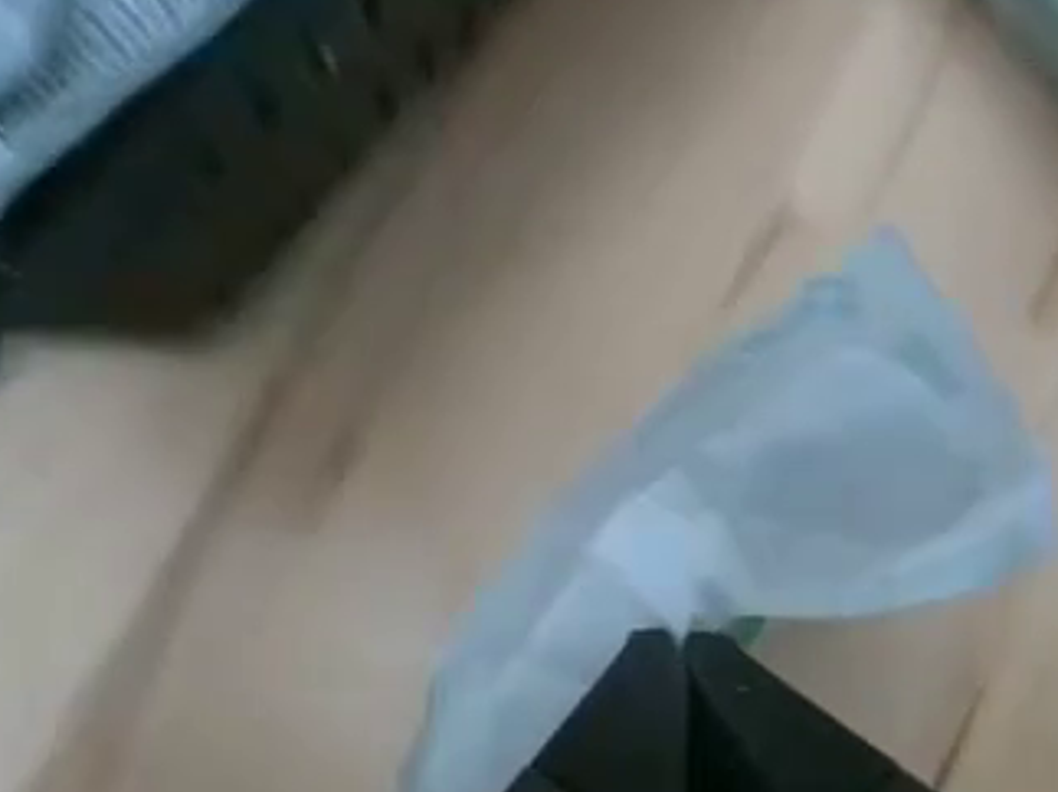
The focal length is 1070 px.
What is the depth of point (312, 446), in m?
0.13
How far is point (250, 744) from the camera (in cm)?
12.3
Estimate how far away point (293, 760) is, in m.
0.12
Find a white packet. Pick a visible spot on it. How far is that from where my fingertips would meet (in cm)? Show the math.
Where the fingertips would meet: pixel (685, 690), depth ≈ 11.0 cm
White packet: pixel (823, 489), depth ≈ 12.0 cm
Ahead = object depth − fingertip depth = 12.0 − 11.0 = 1.0 cm
Right of the fingertips ≈ 1.7 cm
Down from the fingertips ≈ -2.1 cm
Straight-line distance = √(ahead² + right² + down²) = √(1.0² + 1.7² + (-2.1)²) = 2.9 cm
